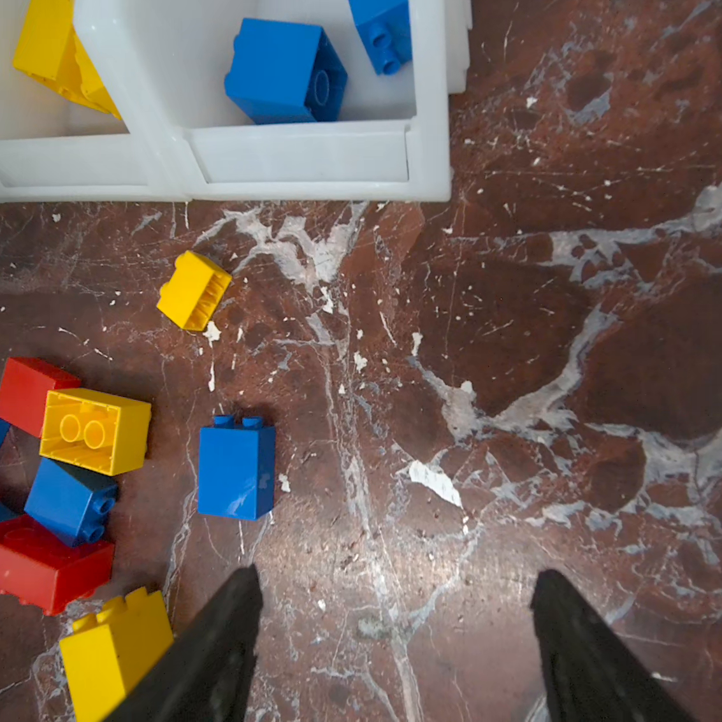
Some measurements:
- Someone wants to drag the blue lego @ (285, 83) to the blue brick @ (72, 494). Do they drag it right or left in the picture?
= left
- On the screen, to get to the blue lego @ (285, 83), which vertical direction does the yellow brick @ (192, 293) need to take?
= up
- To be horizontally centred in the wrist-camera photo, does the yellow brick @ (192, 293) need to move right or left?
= right
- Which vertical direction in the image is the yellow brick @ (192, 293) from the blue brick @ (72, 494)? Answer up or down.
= up
